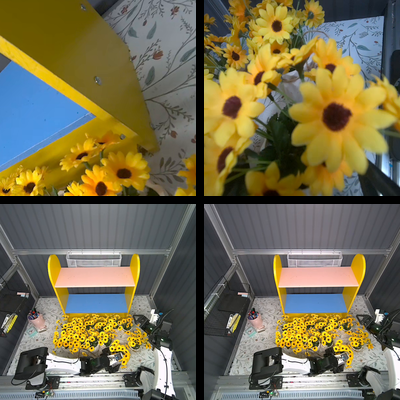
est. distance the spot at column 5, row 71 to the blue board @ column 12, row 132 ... 14.3 centimeters
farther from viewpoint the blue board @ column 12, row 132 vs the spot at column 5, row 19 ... The blue board @ column 12, row 132
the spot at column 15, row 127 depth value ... 32.1 centimeters
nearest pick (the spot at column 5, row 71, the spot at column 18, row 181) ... The spot at column 18, row 181
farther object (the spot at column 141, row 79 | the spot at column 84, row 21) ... The spot at column 141, row 79
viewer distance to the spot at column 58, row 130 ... 26.0 centimeters
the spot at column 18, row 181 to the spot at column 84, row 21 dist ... 21.1 centimeters
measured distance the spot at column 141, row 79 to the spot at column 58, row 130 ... 19.3 centimeters
